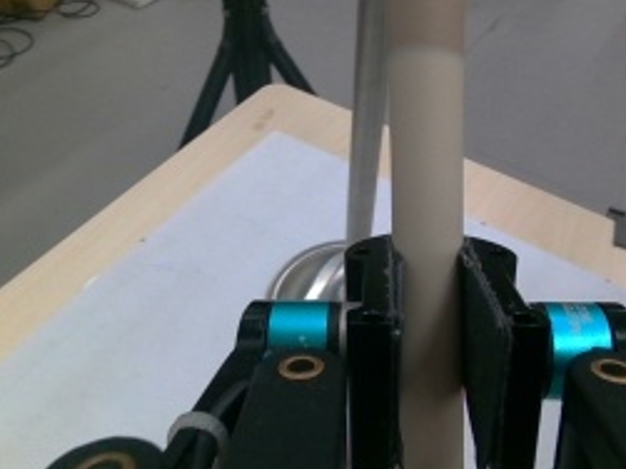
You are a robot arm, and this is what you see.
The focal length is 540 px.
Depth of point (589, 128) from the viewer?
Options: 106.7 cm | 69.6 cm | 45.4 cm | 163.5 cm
163.5 cm
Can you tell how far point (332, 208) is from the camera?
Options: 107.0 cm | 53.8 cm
53.8 cm
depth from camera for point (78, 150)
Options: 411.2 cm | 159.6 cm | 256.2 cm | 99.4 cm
159.6 cm
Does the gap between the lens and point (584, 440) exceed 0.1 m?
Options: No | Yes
No
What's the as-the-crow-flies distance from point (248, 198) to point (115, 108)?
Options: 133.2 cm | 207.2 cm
133.2 cm
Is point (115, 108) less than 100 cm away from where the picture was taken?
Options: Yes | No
No
